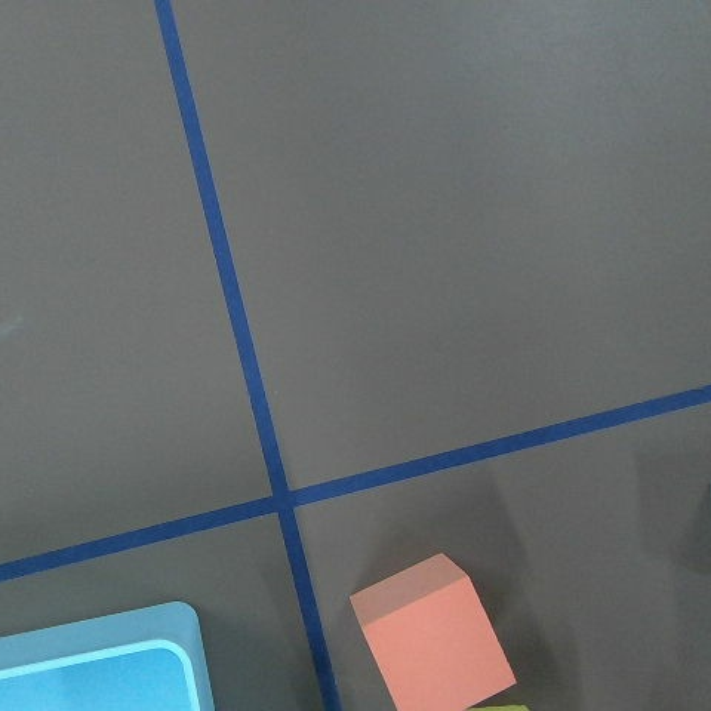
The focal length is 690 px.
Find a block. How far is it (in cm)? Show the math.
Position in the image: (424, 621)
Endpoints: (378, 665), (486, 616)
Size in pixels = sqrt((486 - 378)^2 + (665 - 616)^2) = 119 px
True size ≈ 6.1 cm
Depth = focal length * true size / size in pixels = 690 * 6.1 / 119 = 35.4 cm
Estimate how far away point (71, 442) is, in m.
0.418
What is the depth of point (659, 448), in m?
0.427
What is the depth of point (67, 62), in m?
0.431
